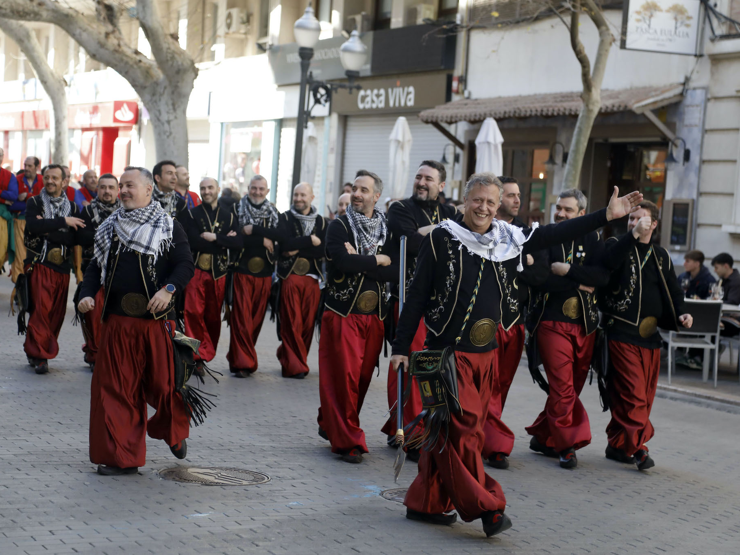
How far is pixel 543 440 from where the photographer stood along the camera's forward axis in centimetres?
785

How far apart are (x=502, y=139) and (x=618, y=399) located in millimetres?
10000

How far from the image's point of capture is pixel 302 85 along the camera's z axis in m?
17.3

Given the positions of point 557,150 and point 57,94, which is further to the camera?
point 57,94

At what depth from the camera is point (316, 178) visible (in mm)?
27424

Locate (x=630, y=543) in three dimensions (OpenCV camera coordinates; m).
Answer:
(1.39, 1.43, 5.64)

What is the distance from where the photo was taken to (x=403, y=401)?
6.10 meters

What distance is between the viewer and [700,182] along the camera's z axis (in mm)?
16815

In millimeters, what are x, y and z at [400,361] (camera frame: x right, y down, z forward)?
(164, 448, 5655)

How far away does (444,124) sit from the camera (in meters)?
22.3

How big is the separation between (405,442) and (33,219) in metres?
5.71

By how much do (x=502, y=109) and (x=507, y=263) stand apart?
1355 centimetres

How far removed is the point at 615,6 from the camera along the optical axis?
709 inches

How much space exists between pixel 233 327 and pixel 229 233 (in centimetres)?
96

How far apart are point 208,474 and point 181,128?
13.6 metres

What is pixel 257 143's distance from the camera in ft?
98.3

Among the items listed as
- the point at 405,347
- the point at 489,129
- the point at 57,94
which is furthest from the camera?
the point at 57,94

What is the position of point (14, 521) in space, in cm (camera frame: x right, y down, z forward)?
(-175, 120, 521)

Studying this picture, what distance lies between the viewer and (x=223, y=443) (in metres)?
7.39

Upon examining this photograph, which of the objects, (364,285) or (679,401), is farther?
(679,401)

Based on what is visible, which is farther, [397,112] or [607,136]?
[397,112]

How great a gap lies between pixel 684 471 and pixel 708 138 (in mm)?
10176

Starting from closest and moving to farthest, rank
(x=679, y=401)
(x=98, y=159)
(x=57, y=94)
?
(x=679, y=401) < (x=57, y=94) < (x=98, y=159)
